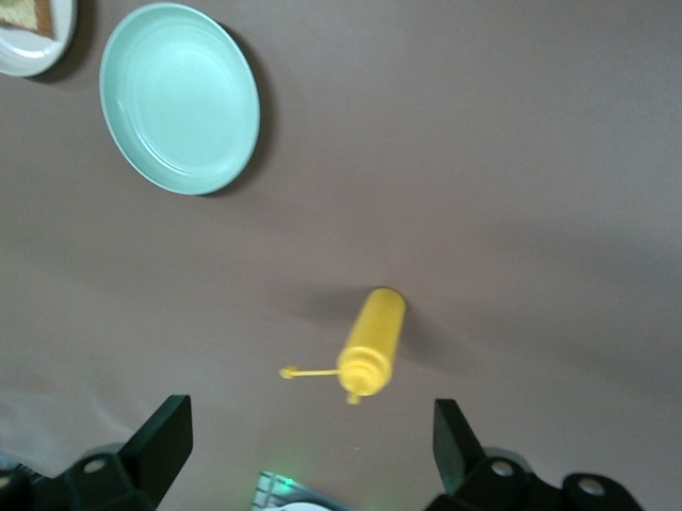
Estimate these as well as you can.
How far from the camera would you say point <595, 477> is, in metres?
Around 0.098 metres.
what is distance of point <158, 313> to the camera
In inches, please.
Around 23.7 inches.
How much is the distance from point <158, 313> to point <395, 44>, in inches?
Around 18.8 inches.
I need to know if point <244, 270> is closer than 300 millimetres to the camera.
Nope.
